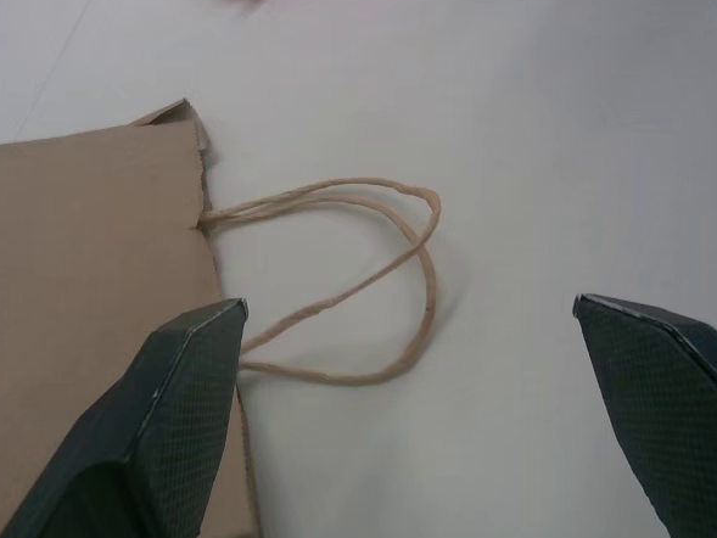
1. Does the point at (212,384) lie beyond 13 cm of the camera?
no
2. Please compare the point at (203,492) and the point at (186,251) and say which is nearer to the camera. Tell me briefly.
That would be the point at (203,492).
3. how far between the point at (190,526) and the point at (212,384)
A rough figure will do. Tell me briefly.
Roughly 2 cm.
